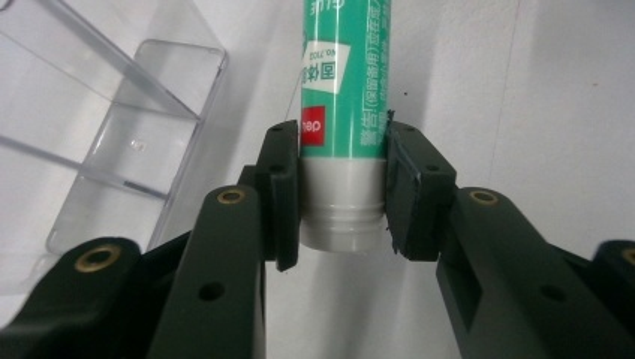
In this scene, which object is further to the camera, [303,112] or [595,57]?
[595,57]

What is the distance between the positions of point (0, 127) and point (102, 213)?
94 millimetres

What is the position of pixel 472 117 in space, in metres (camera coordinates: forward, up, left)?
(0.138, 0.027, -0.066)

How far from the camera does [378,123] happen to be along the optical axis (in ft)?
0.27

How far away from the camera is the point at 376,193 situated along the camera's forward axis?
0.08 metres

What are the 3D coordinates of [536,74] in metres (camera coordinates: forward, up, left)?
(0.139, 0.046, -0.094)

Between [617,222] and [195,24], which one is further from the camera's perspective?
[195,24]

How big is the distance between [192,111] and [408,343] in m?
0.14

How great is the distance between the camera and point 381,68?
0.261 ft

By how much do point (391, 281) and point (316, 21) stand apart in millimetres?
96

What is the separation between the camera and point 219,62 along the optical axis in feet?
0.56

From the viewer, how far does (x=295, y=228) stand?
0.237 feet

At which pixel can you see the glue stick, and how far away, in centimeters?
(345, 112), 7.8 centimeters

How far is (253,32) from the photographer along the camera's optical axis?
0.17 metres

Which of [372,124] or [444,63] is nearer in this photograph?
[372,124]

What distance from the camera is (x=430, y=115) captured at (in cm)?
14.2

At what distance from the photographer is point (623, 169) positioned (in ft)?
0.40

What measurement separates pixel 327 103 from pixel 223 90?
10.3 cm
